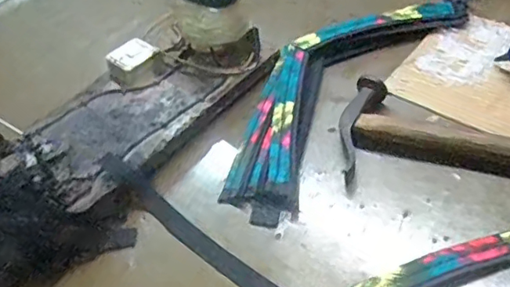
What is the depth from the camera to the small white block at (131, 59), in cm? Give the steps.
Opposite edges: (106, 55), (157, 55)
Real size across the line of sight ~ 5.7 cm
Size in the image = 157 - 106 = 51 px
Focal length ~ 540 px
Distance = focal length * real size / size in the image = 540 * 5.7 / 51 = 60.4 cm
